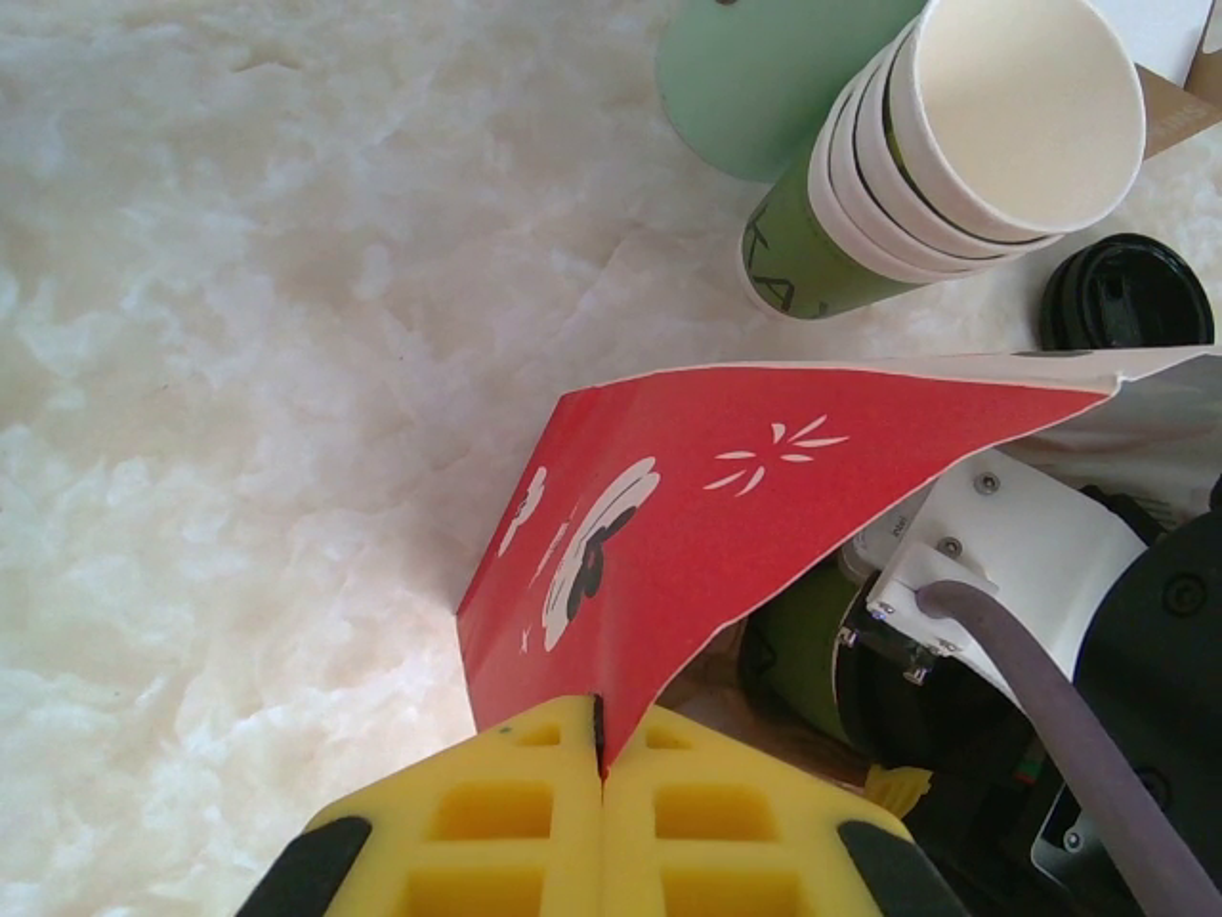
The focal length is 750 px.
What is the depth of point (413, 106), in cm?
34.5
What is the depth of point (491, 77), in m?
0.355
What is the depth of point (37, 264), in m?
0.303
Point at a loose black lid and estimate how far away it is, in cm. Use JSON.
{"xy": [1127, 291], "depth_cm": 40.4}
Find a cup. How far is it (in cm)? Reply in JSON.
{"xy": [812, 660], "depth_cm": 27.9}
